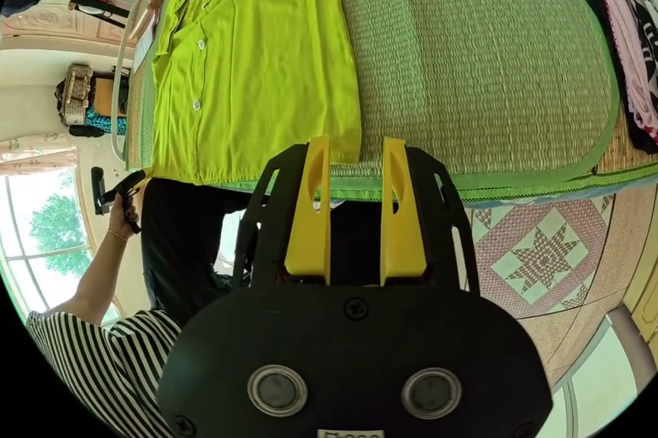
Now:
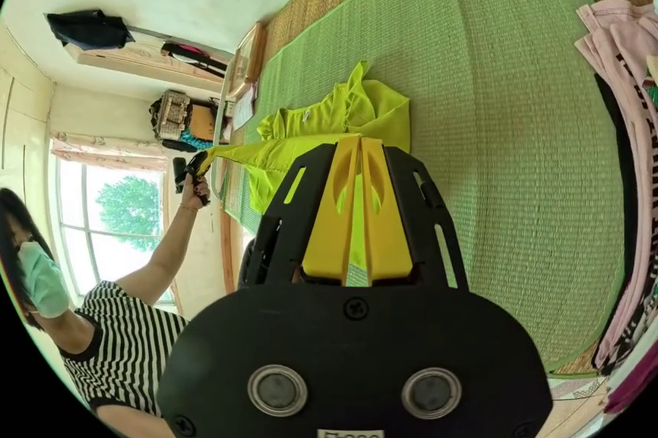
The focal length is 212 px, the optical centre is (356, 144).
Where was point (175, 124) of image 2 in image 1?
[79, 102]
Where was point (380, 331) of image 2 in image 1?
on the gripper
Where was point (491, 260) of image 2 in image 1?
[438, 16]
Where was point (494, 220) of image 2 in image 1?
out of view
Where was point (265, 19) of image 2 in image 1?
out of view
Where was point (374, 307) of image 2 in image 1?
on the gripper
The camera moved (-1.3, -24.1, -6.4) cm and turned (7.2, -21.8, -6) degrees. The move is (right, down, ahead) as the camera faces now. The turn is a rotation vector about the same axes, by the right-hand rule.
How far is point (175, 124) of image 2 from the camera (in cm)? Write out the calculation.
Same point in image 1: (79, 102)
Lens distortion: too large to triangulate
Depth ≈ 180.7 cm
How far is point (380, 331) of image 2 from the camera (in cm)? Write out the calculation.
Same point in image 1: it moves with the camera, so can't triangulate
Depth ≈ 4.0 cm
